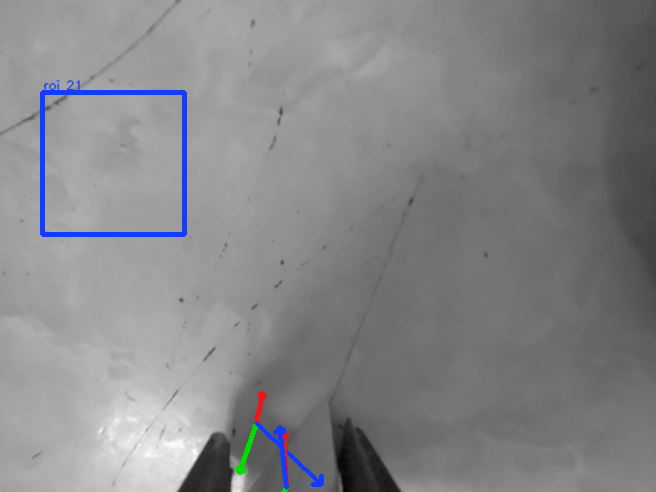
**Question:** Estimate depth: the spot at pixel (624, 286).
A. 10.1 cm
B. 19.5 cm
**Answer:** A. 10.1 cm

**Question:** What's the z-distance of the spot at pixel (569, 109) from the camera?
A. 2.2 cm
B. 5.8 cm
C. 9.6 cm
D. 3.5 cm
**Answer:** C. 9.6 cm

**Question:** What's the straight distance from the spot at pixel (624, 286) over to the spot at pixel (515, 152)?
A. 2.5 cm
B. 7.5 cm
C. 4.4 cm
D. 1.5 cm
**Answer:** C. 4.4 cm

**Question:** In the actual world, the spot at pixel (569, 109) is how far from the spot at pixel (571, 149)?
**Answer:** 0.9 cm

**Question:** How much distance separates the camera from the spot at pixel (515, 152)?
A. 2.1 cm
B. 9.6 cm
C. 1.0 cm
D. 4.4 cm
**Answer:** B. 9.6 cm

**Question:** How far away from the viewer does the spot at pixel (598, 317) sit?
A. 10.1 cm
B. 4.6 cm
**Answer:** A. 10.1 cm

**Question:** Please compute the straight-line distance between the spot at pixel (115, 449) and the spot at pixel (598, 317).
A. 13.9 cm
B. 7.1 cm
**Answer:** A. 13.9 cm

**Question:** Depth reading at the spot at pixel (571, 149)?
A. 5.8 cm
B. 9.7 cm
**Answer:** B. 9.7 cm

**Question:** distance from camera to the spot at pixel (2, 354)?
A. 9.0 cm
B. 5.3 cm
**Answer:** A. 9.0 cm

